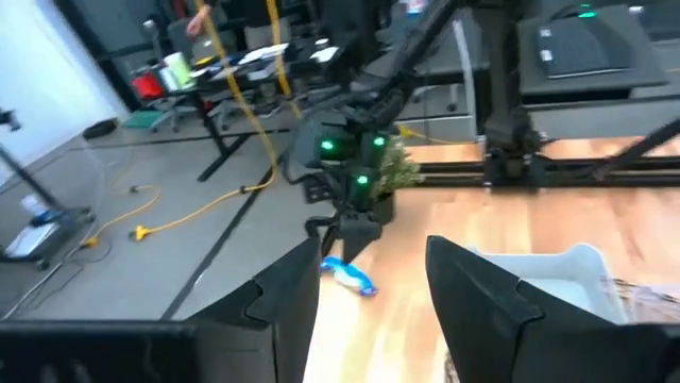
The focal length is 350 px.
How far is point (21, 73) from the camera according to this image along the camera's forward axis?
3.98 meters

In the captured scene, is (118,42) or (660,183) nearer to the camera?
(660,183)

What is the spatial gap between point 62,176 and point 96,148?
26.19 inches

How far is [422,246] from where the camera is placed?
0.69 meters

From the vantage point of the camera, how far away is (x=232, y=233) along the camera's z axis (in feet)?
7.76

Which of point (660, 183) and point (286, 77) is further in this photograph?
point (286, 77)

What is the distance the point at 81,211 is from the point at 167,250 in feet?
4.43

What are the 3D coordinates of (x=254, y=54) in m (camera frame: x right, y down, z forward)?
(-0.669, -1.058, 2.585)

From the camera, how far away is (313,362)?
561 millimetres

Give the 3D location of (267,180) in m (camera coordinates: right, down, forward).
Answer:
(-0.621, -0.121, 2.817)

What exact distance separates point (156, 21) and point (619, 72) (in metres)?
4.66

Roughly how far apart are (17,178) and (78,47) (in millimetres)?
1866

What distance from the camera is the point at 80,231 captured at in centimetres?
293.8

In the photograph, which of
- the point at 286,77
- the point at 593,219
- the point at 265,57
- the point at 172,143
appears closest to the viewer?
the point at 593,219

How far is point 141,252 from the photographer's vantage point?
246.6cm

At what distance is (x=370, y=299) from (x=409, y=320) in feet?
0.27

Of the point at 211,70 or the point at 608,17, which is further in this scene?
the point at 211,70

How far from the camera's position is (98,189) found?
351.3cm

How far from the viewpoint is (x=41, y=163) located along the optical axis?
4356 mm

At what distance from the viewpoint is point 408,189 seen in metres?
0.84

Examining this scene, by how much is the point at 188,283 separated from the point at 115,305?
476 millimetres

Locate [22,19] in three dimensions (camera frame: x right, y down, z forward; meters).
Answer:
(-3.678, -2.013, 3.926)

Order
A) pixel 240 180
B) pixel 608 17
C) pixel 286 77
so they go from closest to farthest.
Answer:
pixel 608 17 < pixel 286 77 < pixel 240 180
